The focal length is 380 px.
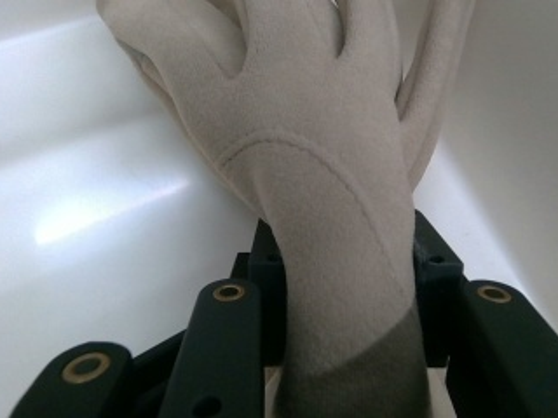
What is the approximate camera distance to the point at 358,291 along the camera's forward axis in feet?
0.246

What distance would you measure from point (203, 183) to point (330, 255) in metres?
0.090

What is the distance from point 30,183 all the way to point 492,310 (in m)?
0.159

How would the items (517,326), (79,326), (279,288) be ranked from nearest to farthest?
(517,326) < (279,288) < (79,326)

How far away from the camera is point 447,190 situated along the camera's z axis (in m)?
0.164

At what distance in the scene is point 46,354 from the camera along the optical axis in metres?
0.136

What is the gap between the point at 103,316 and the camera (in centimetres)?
14.1

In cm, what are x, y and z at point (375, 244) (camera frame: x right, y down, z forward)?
(2.0, 0.7, 7.8)

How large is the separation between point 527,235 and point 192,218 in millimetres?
141

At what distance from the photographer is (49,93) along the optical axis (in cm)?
15.7

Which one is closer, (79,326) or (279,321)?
(279,321)

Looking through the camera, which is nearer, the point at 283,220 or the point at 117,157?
the point at 283,220

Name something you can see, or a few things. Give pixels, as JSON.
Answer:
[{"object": "glove", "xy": [319, 175]}]

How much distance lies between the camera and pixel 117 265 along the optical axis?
145 millimetres

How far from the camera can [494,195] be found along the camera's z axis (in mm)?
160

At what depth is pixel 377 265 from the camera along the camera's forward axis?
76 millimetres

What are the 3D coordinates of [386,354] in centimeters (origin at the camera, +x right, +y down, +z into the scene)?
(2.1, 2.8, 7.2)

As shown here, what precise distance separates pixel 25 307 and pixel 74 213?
0.119 feet
